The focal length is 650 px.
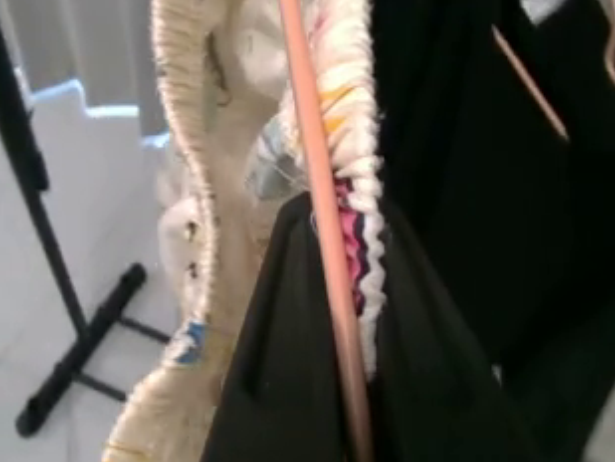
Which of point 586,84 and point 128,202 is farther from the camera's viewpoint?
point 128,202

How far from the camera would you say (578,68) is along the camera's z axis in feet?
1.350

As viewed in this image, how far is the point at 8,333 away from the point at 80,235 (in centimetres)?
27.1

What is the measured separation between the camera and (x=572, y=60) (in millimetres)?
413

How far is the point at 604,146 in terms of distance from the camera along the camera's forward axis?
1.336ft

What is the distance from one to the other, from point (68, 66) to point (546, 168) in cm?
152.4

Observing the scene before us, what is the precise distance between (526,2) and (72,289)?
92.5 centimetres

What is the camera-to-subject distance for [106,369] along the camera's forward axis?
1.254m

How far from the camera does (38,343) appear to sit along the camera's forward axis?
1.274 metres

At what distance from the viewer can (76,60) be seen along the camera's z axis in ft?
5.272

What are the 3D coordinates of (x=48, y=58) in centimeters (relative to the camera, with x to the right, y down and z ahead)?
(-67.5, -45.1, 165.7)

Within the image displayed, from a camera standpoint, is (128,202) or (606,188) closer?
(606,188)

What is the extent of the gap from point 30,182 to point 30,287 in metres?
0.511

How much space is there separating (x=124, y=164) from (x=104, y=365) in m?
0.539

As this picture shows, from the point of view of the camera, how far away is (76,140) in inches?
63.74

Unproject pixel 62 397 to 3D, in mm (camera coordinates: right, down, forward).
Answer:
(-464, 316, 1212)

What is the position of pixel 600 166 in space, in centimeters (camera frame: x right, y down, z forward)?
(18.5, -4.1, 41.3)

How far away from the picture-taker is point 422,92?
558 millimetres

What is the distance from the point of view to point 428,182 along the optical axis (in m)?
0.576

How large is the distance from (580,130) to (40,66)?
1.568 metres
